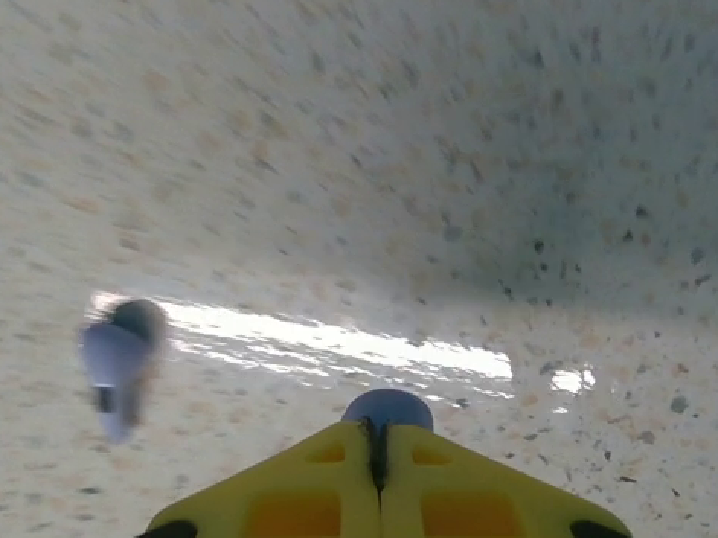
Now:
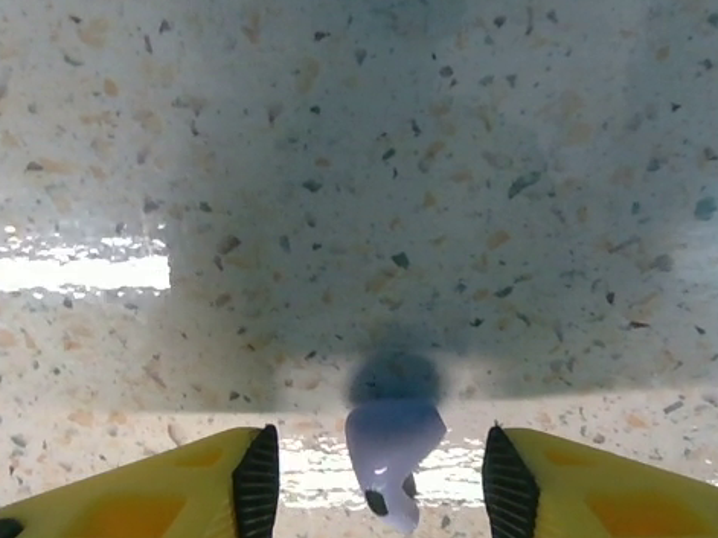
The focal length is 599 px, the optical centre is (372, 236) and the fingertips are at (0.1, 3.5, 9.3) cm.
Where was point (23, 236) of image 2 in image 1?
[243, 326]
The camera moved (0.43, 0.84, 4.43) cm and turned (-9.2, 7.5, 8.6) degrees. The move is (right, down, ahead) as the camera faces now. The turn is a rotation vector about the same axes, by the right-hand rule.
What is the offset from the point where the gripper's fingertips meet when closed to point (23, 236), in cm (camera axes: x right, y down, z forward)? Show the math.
In image 1: (243, 326)
Lens distortion: small
With the camera's turn undone = (243, 326) rotated by (9.2, -7.5, -8.6) degrees = (169, 255)
Disparity in x = 169 - 23 = 146 px
Pixels from centre = 169 - 372 = -203 px
Depth = (focal length * move right - pixels from centre * move ahead) / disparity = (599 * 0.43 - (-203) * 4.43) / 146 = (257.57 - (-899.29)) / 146 = 1156.86 / 146 = 7.9 cm
Right of the camera = (x - centre x) * depth / focal length = (23 - 372) * 7.9 / 599 = -4.6 cm
Down from the camera = (y - centre y) * depth / focal length = (236 - 236) * 7.9 / 599 = 0.0 cm
Offset = (right, down, depth) - fingertips = (-4.6, 0.0, 7.9) - (0.1, 3.5, 9.3) = (-4.7, -3.5, -1.4) cm
Would the fingertips close on that exact spot? no
